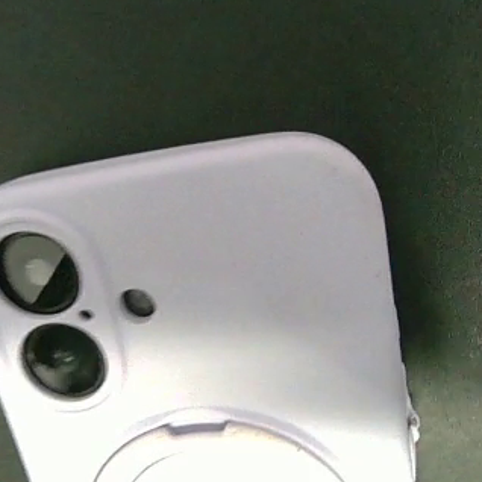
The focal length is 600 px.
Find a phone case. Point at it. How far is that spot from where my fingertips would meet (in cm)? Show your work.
Where the fingertips would meet: pixel (217, 456), depth: about 9.6 cm
Phone case: pixel (234, 467), depth: about 11.2 cm
Forward = object depth - fingertip depth = 11.2 - 9.6 = 1.6 cm
Right of the fingertips: about 0.3 cm
Down from the fingertips: about 0.8 cm
Distance = sqrt(forward^2 + right^2 + down^2) = sqrt(1.6^2 + 0.3^2 + 0.8^2) = 1.8 cm
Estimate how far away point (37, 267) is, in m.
0.11
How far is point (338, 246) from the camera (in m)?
0.10
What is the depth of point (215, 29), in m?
0.10
